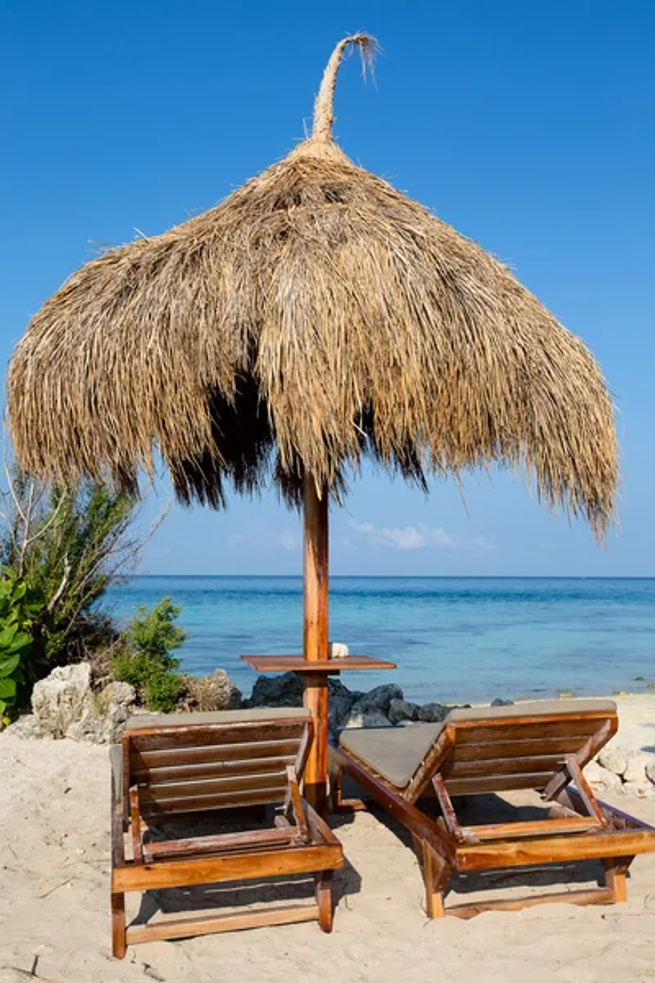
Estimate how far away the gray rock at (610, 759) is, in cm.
511.3
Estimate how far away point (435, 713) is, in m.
6.533
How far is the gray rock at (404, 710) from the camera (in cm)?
655.1
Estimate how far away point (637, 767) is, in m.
5.043
